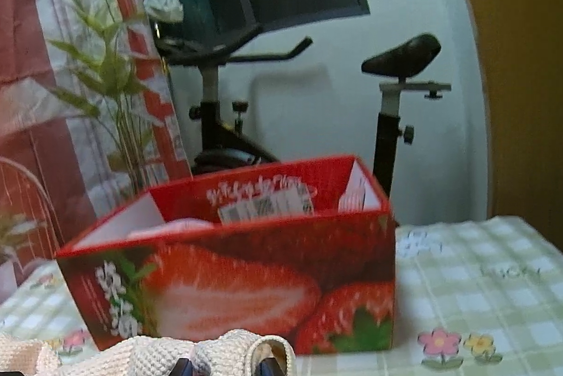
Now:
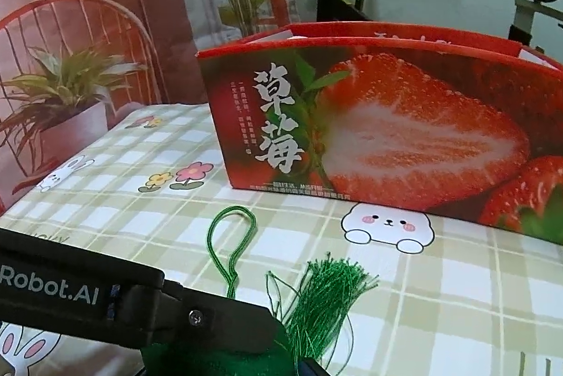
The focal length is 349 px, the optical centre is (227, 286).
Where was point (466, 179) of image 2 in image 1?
[271, 327]
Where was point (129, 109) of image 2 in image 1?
[34, 265]
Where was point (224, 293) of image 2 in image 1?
out of view
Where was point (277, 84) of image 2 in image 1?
[111, 277]
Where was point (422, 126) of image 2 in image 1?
[222, 295]
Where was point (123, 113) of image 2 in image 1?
[28, 270]
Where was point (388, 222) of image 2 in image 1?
hidden
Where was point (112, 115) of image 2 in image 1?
[20, 273]
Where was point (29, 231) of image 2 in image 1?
out of view
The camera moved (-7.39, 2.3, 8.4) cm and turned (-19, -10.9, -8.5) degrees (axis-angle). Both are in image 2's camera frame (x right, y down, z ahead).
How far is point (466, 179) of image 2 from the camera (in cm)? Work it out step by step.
In image 1: (271, 327)
Lens distortion: too large to triangulate
Depth by eye ≈ 19.2 cm
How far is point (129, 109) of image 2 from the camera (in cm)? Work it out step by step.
In image 1: (34, 265)
Lens distortion: too large to triangulate
Depth by eye ≈ 63.0 cm
